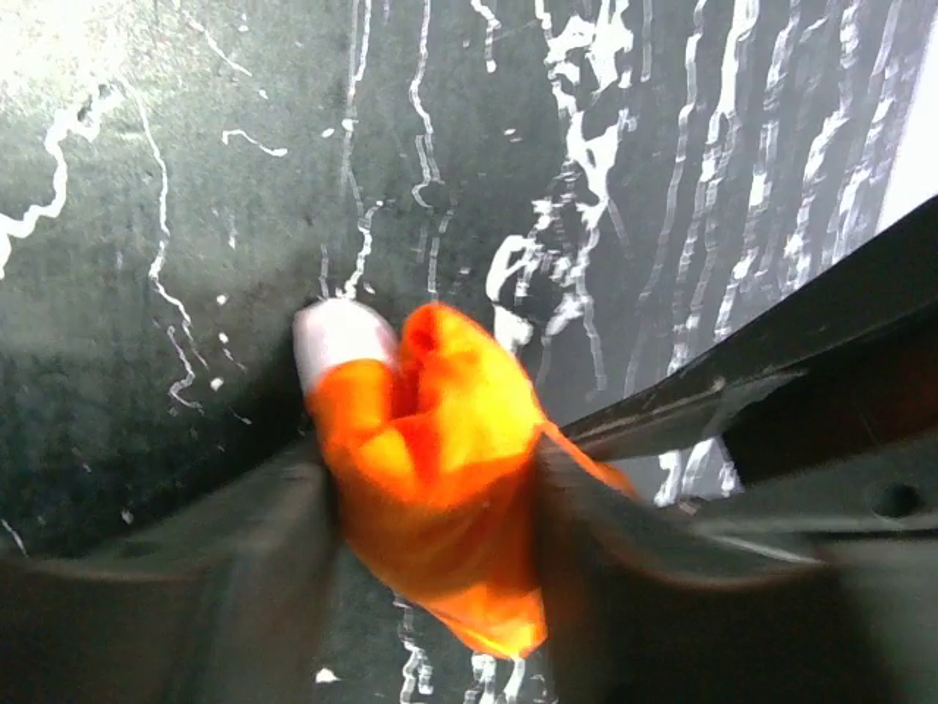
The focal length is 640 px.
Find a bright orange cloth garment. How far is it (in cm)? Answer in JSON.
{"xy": [431, 421], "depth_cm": 11.4}
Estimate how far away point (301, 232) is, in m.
0.13
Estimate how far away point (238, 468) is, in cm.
13.4
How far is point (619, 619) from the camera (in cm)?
6.9
